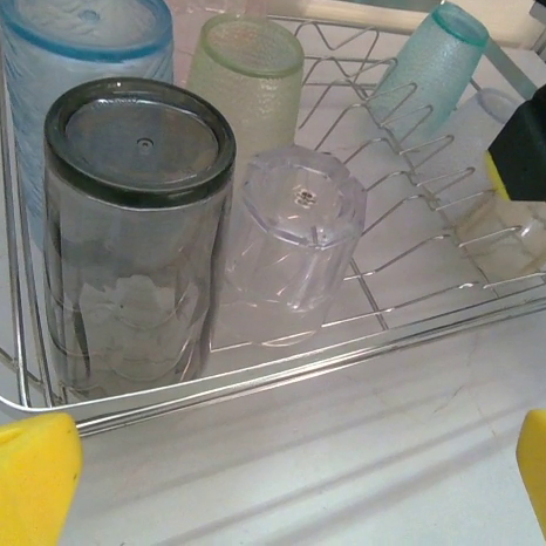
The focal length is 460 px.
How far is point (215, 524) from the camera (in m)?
0.233
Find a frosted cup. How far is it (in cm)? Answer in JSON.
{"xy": [439, 56], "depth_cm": 38.5}
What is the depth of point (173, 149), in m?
0.144
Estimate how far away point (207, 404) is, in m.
0.266
